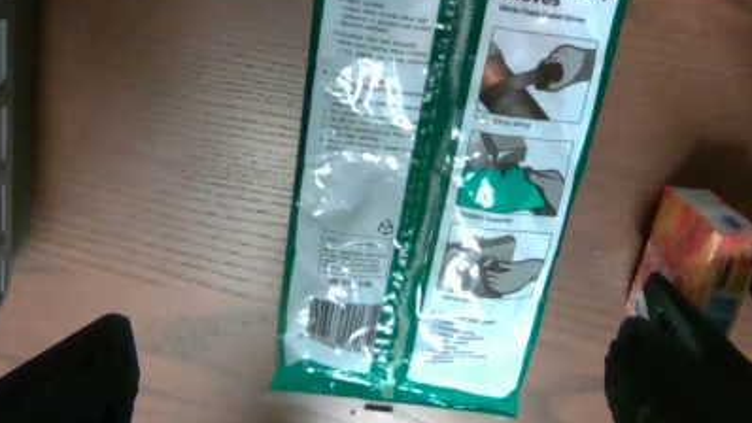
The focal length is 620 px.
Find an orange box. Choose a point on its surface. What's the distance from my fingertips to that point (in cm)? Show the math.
Where the fingertips would meet: at (360, 349), depth: about 9.5 cm
Orange box: at (705, 248), depth: about 26.1 cm
Ahead = object depth - fingertip depth = 26.1 - 9.5 = 16.6 cm
Right of the fingertips: about 14.6 cm
Down from the fingertips: about 1.6 cm
Distance = sqrt(ahead^2 + right^2 + down^2) = sqrt(16.6^2 + 14.6^2 + 1.6^2) = 22.2 cm
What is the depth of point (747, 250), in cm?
25.6
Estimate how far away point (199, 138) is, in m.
0.304
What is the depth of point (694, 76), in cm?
28.6
